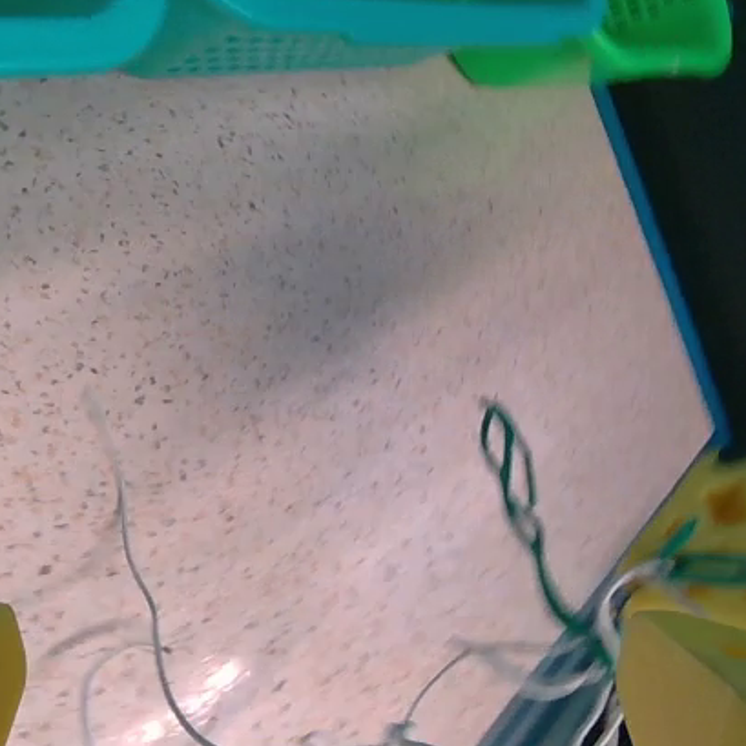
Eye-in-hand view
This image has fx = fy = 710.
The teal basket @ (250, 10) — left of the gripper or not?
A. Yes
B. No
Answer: A
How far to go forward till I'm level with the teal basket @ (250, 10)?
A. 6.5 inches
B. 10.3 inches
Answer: A
